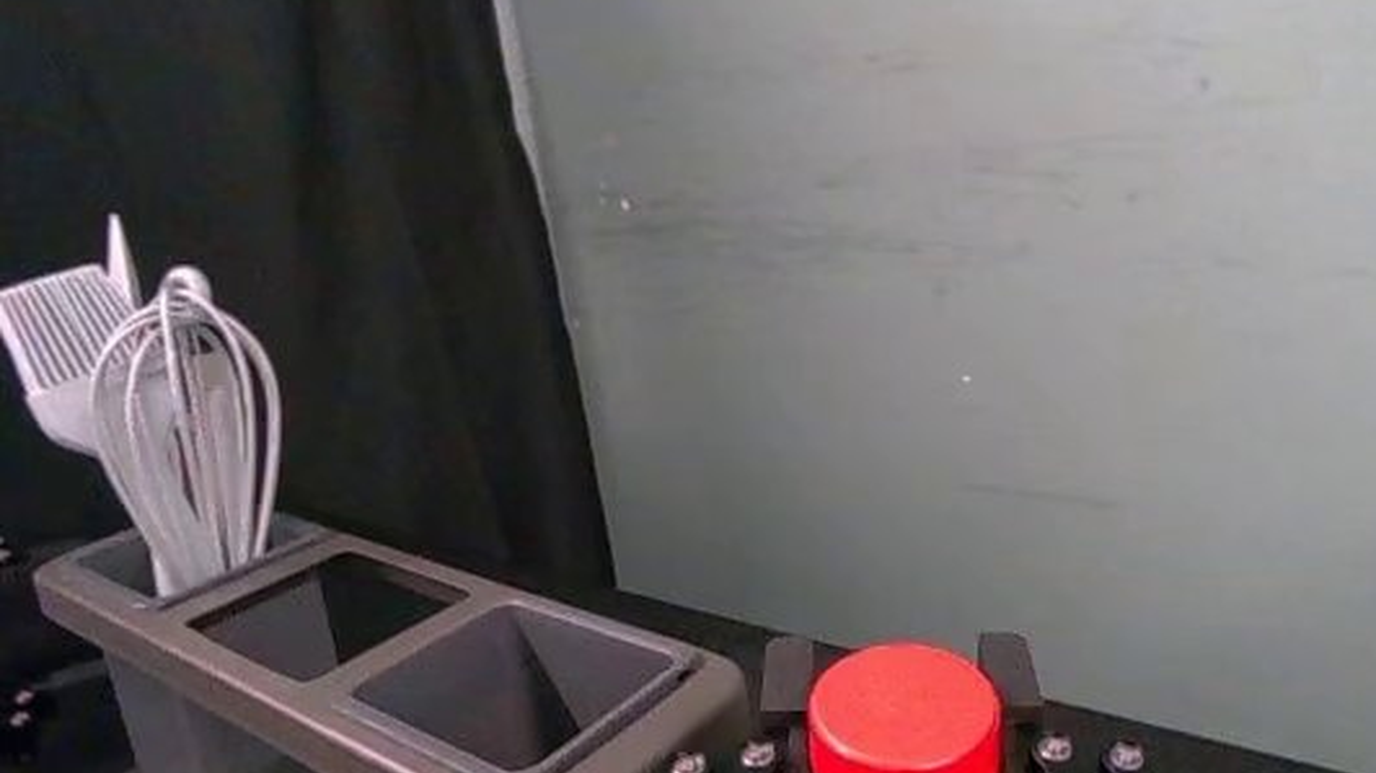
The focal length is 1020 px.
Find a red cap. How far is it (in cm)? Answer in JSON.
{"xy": [906, 717], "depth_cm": 13.6}
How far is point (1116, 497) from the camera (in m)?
0.732
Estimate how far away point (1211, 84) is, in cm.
62.7
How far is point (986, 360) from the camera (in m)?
0.759
